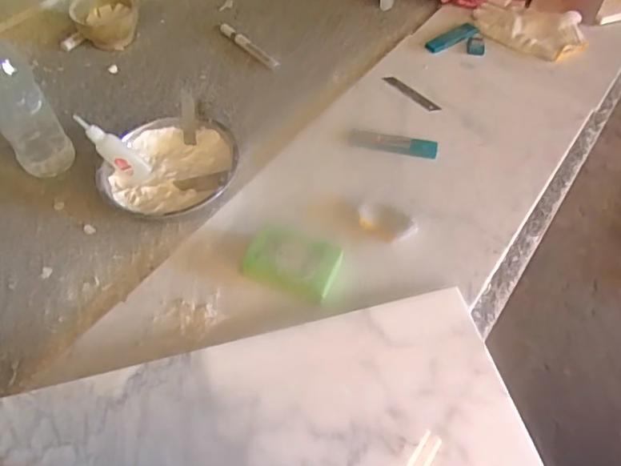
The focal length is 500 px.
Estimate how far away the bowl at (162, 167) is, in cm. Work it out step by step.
Edge pixels: (99, 167), (235, 167)
Actual size parallel to the image plane ≈ 16.5 cm
Apparent size = 235 − 99 = 136 px
Depth = focal length × actual size ÷ apparent size = 500 × 16.5 ÷ 136 = 60.7 cm
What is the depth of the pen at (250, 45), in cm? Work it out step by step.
Edge pixels: (219, 24), (276, 68)
Actual size parallel to the image plane ≈ 11.3 cm
Apparent size = √((276 − 219)² + (68 − 24)²) = 72 px
Depth = focal length × actual size ÷ apparent size = 500 × 11.3 ÷ 72 = 78.5 cm
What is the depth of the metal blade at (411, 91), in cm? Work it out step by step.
Edge pixels: (386, 76), (436, 110)
Actual size parallel to the image plane ≈ 8.9 cm
Apparent size = √((436 − 386)² + (110 − 76)²) = 60 px
Depth = focal length × actual size ÷ apparent size = 500 × 8.9 ÷ 60 = 74.2 cm
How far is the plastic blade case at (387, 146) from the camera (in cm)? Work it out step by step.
Edge pixels: (348, 137), (437, 151)
Actual size parallel to the image plane ≈ 11.8 cm
Apparent size = √((437 − 348)² + (151 − 137)²) = 90 px
Depth = focal length × actual size ÷ apparent size = 500 × 11.8 ÷ 90 = 65.6 cm
